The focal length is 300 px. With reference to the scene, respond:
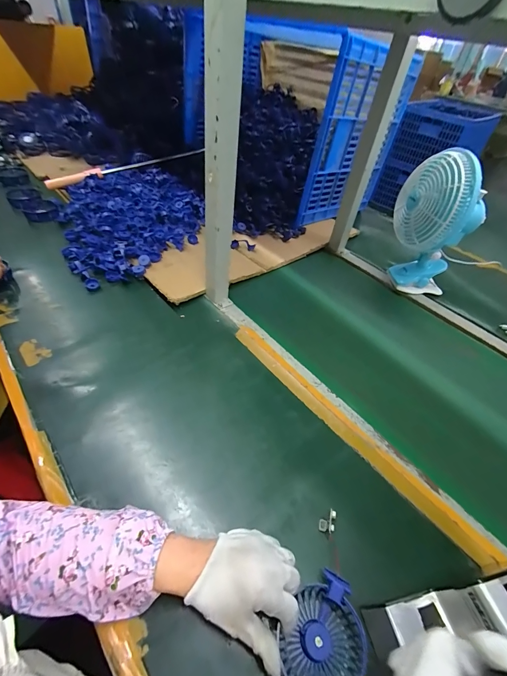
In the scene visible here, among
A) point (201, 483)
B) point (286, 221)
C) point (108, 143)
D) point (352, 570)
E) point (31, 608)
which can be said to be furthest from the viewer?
point (108, 143)

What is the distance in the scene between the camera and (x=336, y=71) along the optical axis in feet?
2.19

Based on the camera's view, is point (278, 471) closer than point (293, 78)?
Yes

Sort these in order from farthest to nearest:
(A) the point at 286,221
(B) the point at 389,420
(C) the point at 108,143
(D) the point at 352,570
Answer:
1. (C) the point at 108,143
2. (A) the point at 286,221
3. (B) the point at 389,420
4. (D) the point at 352,570

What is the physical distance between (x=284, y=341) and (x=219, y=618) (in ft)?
1.54

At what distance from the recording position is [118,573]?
0.30 meters

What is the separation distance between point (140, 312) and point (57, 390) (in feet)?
0.71

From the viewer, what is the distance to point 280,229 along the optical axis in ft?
2.95

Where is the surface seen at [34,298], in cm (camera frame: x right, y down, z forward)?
(-46.3, -8.4, 64.4)

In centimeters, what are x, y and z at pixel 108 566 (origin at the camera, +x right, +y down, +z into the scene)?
(-14.6, 23.0, 30.6)

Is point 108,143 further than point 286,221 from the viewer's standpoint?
Yes

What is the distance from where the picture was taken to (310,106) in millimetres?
1097

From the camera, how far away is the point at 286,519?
1.301 ft

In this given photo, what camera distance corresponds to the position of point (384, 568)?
364 millimetres

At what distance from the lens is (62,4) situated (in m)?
1.74

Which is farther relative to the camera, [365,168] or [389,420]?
[365,168]

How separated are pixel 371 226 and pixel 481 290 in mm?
429

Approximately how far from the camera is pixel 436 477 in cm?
47.7

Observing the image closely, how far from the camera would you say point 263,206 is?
899 mm

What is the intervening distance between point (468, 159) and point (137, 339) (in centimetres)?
72.3

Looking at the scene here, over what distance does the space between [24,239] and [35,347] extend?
414 millimetres

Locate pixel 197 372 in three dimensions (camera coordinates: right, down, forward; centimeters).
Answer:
(-10.3, 6.3, 56.1)

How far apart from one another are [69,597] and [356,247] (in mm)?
966
